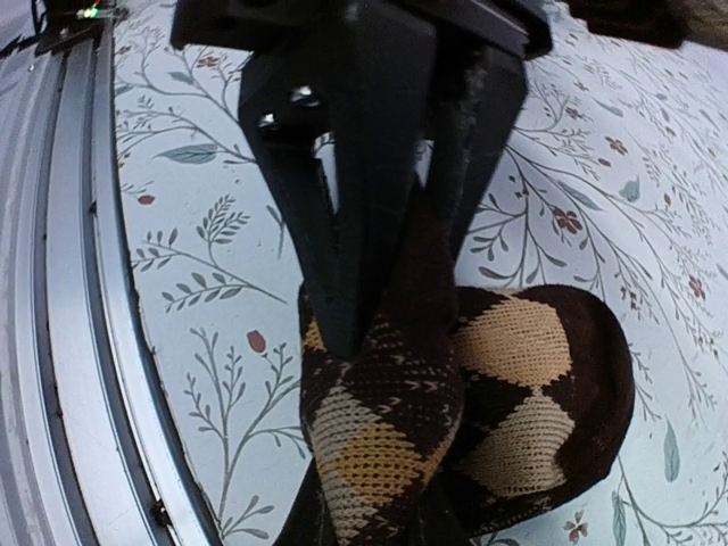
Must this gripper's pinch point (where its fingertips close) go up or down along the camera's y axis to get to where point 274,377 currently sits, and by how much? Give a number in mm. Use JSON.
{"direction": "up", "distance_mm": 18}

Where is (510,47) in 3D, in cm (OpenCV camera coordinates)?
(3.5, -5.4, 7.9)

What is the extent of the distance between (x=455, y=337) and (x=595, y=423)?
5.2 cm

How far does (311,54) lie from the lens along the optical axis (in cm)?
6.4

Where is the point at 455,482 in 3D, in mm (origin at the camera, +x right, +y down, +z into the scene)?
(26, 62, 99)

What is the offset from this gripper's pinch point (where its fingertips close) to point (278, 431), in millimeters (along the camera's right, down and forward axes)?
(-28, -2, 18)

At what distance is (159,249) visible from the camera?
140 millimetres

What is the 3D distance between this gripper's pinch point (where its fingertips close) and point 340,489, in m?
0.03

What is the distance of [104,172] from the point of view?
16.0 cm

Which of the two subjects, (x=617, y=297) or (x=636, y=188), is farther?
(x=636, y=188)

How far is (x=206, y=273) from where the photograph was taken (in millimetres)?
137

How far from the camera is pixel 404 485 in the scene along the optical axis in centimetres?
6.3

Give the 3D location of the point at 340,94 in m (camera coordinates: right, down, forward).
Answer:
(-0.004, -0.030, 0.062)

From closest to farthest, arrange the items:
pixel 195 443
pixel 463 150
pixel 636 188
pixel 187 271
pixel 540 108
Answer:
pixel 463 150 < pixel 195 443 < pixel 187 271 < pixel 636 188 < pixel 540 108

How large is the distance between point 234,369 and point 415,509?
0.08 metres

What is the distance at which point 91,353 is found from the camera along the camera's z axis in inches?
4.57

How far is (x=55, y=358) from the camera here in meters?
0.11

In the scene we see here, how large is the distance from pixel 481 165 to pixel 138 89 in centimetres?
22.2

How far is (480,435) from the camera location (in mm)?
102

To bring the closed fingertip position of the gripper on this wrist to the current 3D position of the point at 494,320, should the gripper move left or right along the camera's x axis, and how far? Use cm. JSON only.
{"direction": "right", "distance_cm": 3.9}

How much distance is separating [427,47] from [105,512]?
0.16 metres

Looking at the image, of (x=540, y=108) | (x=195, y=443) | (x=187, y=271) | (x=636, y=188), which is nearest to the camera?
(x=195, y=443)

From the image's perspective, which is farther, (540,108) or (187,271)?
(540,108)

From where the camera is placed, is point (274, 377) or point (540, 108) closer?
point (274, 377)

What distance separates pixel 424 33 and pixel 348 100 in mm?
21

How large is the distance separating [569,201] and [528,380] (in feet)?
0.36

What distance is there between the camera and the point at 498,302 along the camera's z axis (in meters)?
0.12
